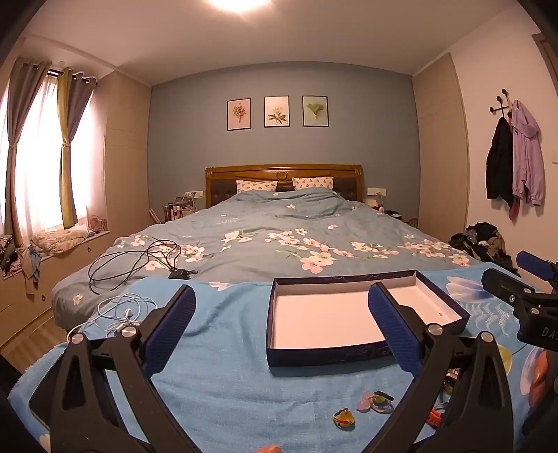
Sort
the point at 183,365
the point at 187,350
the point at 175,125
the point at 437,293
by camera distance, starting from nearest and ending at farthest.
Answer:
the point at 183,365
the point at 187,350
the point at 437,293
the point at 175,125

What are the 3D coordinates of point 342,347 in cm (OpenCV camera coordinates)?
(6.9, 13.8, 20.6)

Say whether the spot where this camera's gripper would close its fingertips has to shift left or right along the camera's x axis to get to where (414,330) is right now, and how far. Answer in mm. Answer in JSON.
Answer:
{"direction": "right", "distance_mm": 50}

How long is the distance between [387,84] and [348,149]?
1118 mm

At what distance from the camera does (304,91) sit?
7.181ft

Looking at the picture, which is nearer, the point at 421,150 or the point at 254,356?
the point at 254,356

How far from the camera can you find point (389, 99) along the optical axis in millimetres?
2130

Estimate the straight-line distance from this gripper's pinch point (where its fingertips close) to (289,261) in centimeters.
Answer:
52.4

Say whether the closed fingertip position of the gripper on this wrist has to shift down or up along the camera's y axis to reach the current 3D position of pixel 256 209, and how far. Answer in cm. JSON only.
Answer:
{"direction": "up", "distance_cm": 14.9}

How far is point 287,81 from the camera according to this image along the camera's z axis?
216.7 centimetres

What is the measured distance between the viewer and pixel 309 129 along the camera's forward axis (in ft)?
7.507

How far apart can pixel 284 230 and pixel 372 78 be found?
96.80 inches

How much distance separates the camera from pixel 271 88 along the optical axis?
219.8cm

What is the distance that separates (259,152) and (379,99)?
166.4 cm

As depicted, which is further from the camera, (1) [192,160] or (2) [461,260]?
(1) [192,160]

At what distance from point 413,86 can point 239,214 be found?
109.64 inches

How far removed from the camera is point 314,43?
1.671 meters

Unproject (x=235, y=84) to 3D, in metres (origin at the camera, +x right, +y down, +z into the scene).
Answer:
(-0.567, -1.736, 2.198)

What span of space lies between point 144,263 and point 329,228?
0.992 m

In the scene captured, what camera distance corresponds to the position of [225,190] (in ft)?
7.761

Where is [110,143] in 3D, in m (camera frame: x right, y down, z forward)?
(-1.895, -0.896, 1.680)

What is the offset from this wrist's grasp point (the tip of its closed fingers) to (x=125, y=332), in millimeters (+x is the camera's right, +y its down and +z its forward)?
(-58, 6, -73)

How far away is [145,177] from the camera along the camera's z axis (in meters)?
2.439

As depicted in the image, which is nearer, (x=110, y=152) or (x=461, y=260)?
(x=461, y=260)

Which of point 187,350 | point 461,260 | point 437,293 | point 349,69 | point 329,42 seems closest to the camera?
point 187,350

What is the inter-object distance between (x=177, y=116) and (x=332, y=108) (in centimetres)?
195.1

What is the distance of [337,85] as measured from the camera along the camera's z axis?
214.6 centimetres
